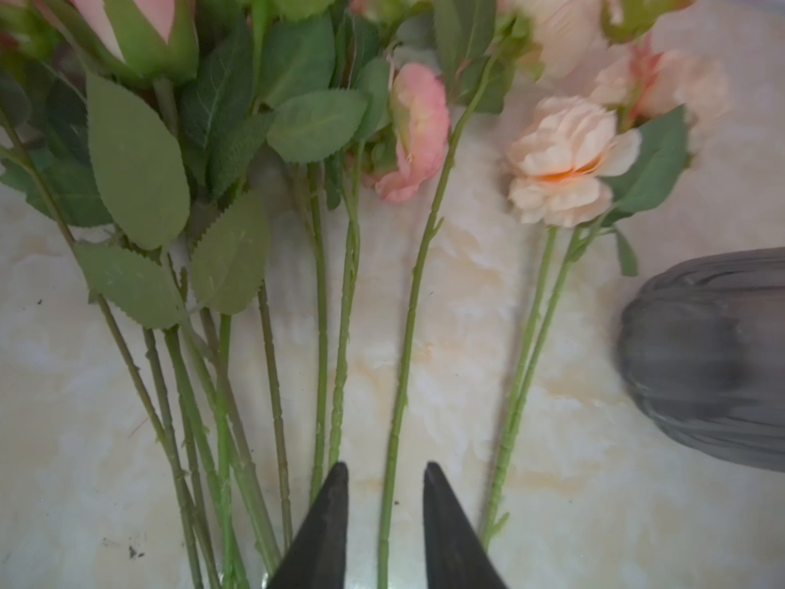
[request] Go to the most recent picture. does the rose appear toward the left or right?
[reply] Right
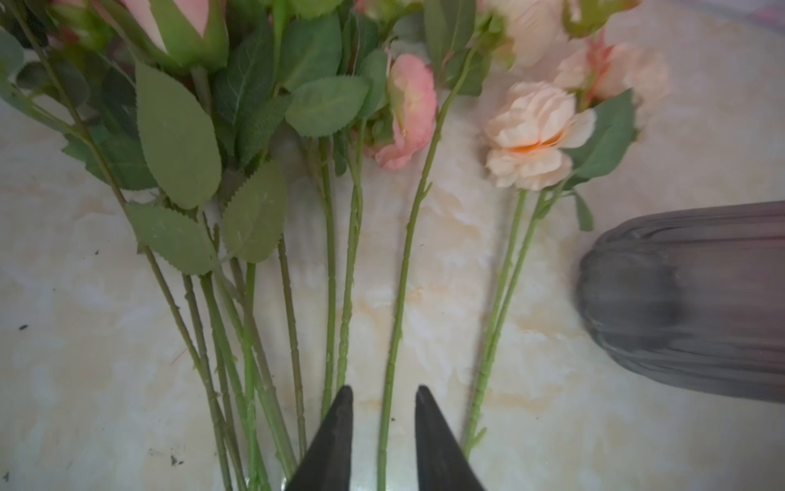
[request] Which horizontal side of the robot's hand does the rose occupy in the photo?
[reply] Right
